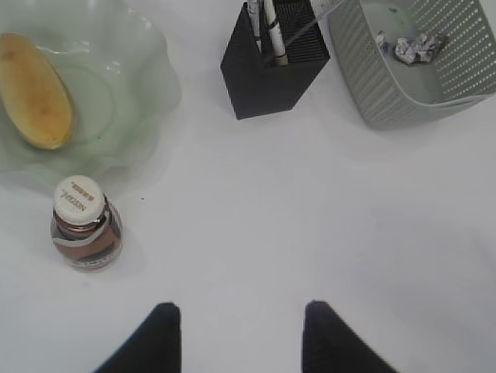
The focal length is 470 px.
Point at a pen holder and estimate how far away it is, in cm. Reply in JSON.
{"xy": [262, 88], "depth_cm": 47.8}
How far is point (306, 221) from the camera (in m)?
0.52
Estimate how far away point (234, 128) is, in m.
0.53
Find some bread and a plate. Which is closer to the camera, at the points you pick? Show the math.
Bread: at (34, 95), depth ≈ 42.3 cm
Plate: at (107, 54), depth ≈ 51.0 cm
Compare the depths: 42.3 < 51.0
Closer to the camera: bread
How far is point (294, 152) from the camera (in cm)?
54.3
